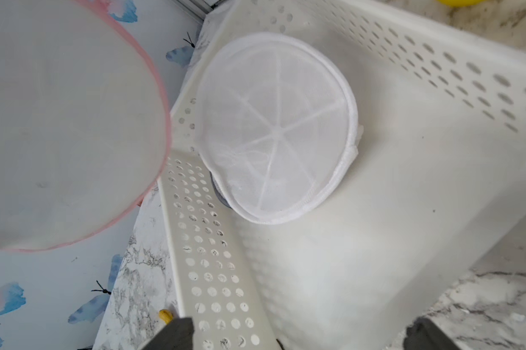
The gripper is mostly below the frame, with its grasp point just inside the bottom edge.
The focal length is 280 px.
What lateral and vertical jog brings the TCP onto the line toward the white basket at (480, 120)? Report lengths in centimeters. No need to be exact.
right 12 and up 4
